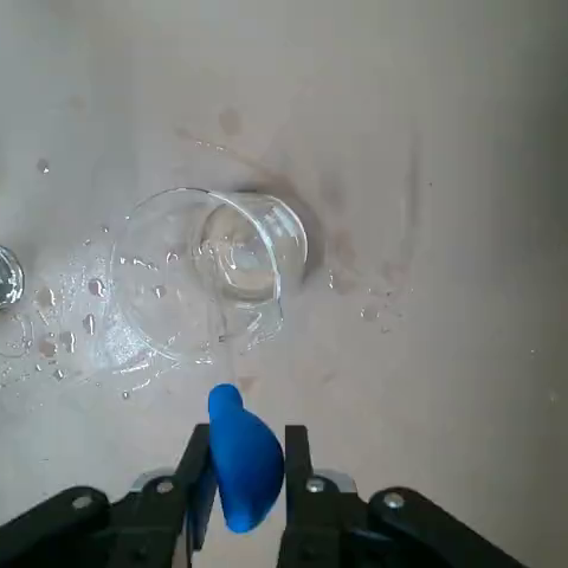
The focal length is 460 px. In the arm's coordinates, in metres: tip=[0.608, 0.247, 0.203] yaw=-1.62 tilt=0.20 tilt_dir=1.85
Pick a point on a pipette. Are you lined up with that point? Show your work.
Pipette: pixel (245, 459)
Spot straight below the gripper: (252, 446)
Error right in the image ~ 0.004 m
Error up in the image ~ 0.006 m (measured parallel to the ground, though from here the point appears below the landing spot)
Image right, in the arm's axes = (cos(yaw), sin(yaw)) = (cos(-1.62), sin(-1.62)) = (-0.049, -0.999)
Image up, in the arm's axes = (-sin(yaw), cos(yaw)) = (0.999, -0.049)
Move = error right * image right + error up * image up = 0.004 * (-0.049, -0.999) + 0.006 * (0.999, -0.049) = (0.006, -0.004) m
Target = tip + move = (0.608, 0.247) + (0.006, -0.004) = (0.614, 0.243) m
Length of the move = sqrt(0.006**2 + (-0.004)**2) = 0.007 m
Lined up (within 0.02 m)? 0.007 < 0.02, so yes
